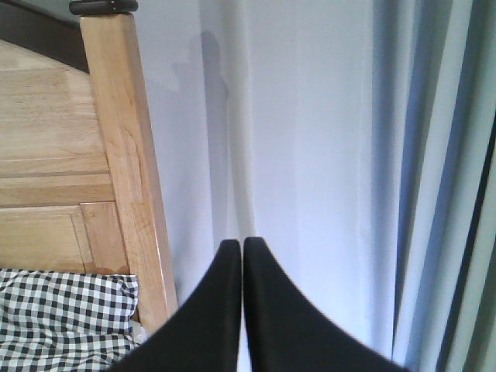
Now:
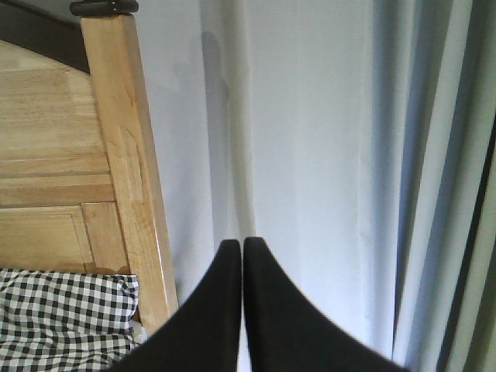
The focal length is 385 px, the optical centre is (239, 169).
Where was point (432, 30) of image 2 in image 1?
[431, 29]
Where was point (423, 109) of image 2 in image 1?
[423, 109]
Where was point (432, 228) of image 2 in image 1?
[431, 227]
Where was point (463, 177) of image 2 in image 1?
[462, 177]
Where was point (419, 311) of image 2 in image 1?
[419, 311]
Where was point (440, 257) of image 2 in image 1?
[440, 257]
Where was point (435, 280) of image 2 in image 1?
[435, 279]
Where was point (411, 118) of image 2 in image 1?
[410, 117]
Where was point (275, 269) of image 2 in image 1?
on the gripper
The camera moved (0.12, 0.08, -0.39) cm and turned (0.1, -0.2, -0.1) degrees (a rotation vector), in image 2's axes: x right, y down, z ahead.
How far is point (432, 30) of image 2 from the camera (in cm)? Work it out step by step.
Same point in image 1: (431, 29)
Lens distortion: small
Corrected for the turn = (431, 29) rotated by (-0.1, 0.2, 0.1) degrees = (433, 30)
Disparity in x = 433 - 432 = 1 px, too small to triangulate
Estimated depth ≈ 72.0 cm
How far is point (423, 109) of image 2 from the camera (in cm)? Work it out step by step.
Same point in image 1: (423, 109)
Lens distortion: small
Corrected for the turn = (423, 109) rotated by (-0.1, 0.2, 0.1) degrees = (425, 110)
Disparity in x = 425 - 423 = 2 px, too small to triangulate
Estimated depth ≈ 76.9 cm
